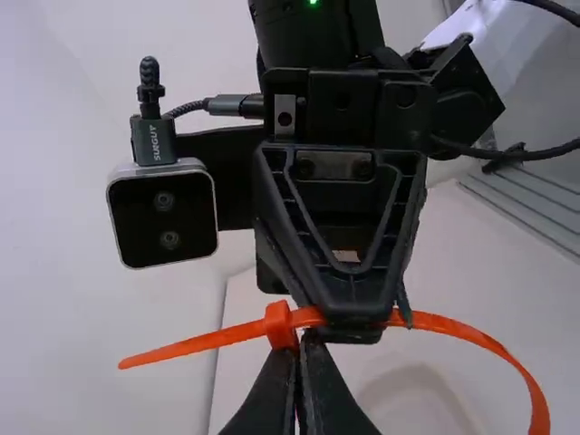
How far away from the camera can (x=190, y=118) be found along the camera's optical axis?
2.686ft

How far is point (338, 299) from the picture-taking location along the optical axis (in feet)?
0.27

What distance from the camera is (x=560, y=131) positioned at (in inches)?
33.89

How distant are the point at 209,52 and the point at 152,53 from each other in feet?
0.40

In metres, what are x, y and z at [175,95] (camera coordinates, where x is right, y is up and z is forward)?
(-0.278, 0.285, 0.800)

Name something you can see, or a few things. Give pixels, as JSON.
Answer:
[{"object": "cable tie", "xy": [279, 324]}]

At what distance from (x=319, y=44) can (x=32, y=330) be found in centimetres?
45.5

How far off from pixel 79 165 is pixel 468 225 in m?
0.78

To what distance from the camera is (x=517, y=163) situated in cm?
81.3

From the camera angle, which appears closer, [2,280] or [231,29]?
[2,280]

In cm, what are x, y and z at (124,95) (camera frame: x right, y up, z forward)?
(-38.9, 28.2, 78.9)

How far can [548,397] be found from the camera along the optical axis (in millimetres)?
424

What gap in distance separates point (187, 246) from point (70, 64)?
0.81 m

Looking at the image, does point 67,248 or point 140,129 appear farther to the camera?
point 67,248

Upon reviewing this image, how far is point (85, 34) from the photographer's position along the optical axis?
2.393 feet

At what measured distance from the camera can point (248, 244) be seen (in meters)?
0.99

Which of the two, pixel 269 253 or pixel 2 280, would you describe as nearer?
pixel 269 253

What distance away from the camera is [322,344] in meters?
0.08
